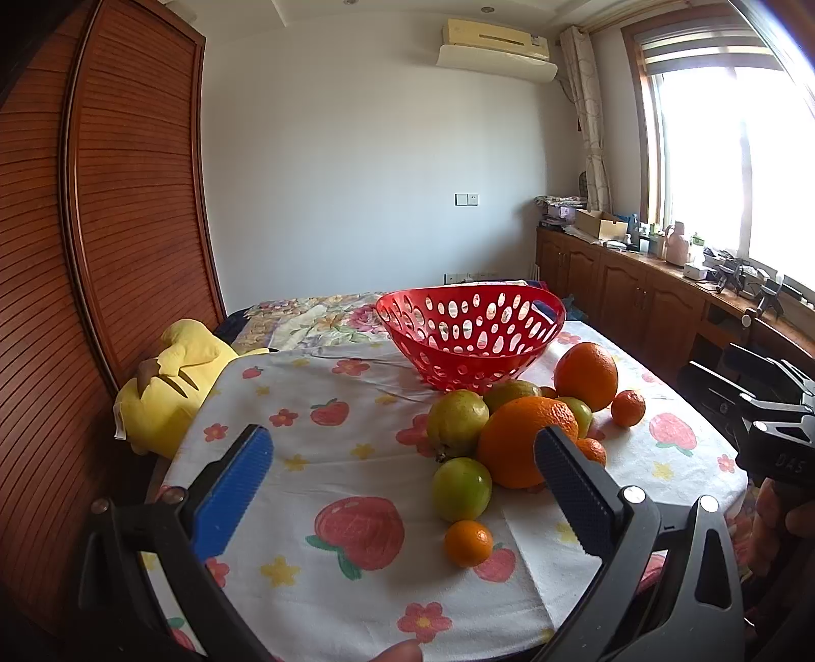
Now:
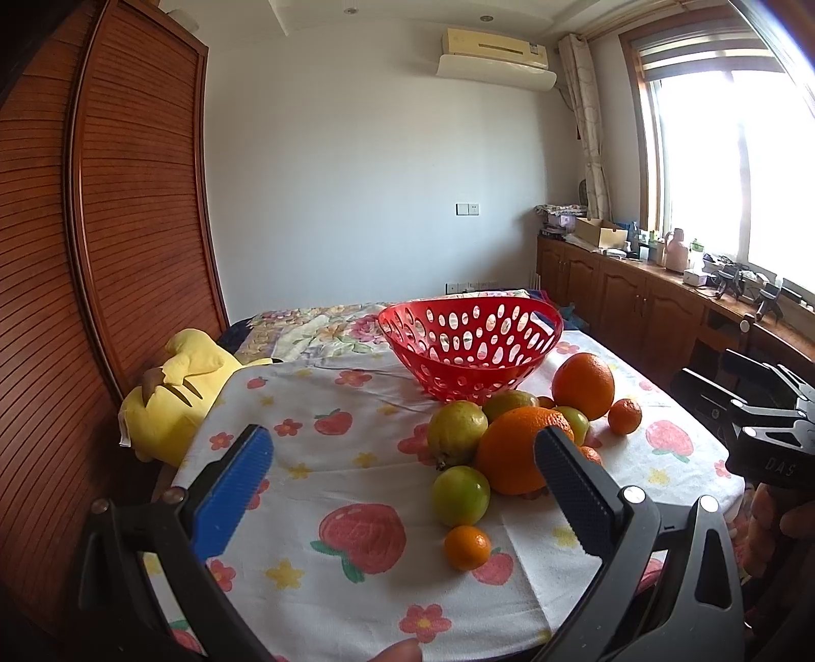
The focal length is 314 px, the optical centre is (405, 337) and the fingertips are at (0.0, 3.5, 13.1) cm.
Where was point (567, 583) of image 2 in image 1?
[571, 581]
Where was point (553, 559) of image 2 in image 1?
[557, 555]
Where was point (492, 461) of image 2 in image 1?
[494, 453]
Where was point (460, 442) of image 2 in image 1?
[461, 433]
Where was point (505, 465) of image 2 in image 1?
[507, 457]
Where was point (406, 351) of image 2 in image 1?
[405, 338]
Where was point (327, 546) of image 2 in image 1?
[323, 541]
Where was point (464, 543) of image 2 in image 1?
[465, 539]
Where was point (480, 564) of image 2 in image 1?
[481, 560]
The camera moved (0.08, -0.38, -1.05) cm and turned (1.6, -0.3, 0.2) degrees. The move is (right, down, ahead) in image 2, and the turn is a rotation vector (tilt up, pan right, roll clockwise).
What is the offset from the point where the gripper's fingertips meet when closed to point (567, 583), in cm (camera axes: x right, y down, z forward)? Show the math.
In image 1: (571, 581)
Lens distortion: too large to triangulate
Depth by eye ≈ 16.3 cm
Right of the camera ≈ 12.8 cm
Down from the camera ≈ 19.3 cm
From the fingertips = (right, down, depth) − fingertips = (12.8, 19.3, 16.3) − (0.0, 3.5, 13.1) = (12.8, 15.8, 3.2) cm
Between the fingers? no
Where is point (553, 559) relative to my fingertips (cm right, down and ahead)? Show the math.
In image 1: (557, 555)
Lens distortion: large, but it has little effect on this depth
Without the rotation = (557, 555) rotated by (-1.6, 0.3, -0.2) degrees = (563, 568)
Disparity in x = 563 − 553 = 10 px
Pixels from centre = 563 − 405 = 158 px
Depth = (focal length × move right − pixels from centre × move ahead) ÷ disparity = (314 × 0.08 − 158 × (-1.05)) ÷ 10 = (25.12 − (-165.9)) ÷ 10 = 191.02 ÷ 10 = 19.1 cm
Right of the camera ≈ 12.4 cm
Down from the camera ≈ 18.5 cm
From the fingertips = (right, down, depth) − fingertips = (12.4, 18.5, 19.1) − (0.0, 3.5, 13.1) = (12.4, 15.0, 6.0) cm
Between the fingers? no
